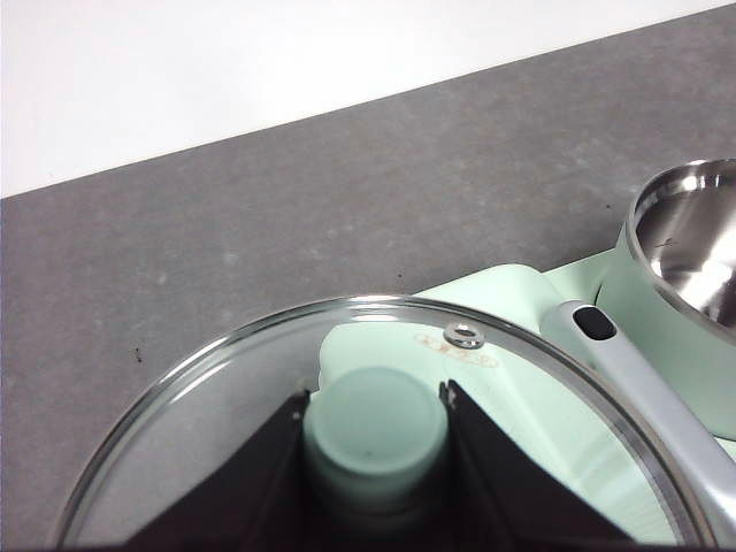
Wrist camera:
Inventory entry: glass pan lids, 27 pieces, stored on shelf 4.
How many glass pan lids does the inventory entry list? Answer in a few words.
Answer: 27 pieces
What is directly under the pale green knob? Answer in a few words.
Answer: The black gripper jaws
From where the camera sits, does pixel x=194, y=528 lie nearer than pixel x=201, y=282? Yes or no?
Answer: Yes
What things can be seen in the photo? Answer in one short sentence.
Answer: There is a glass lid with a green knob, a pale green pot with a metal inside, a grey handle, a pale green flat item and black gripper jaws on a dark grey surface.
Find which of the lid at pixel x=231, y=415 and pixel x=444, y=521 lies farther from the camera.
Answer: The lid at pixel x=231, y=415
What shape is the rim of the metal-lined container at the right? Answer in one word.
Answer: Round
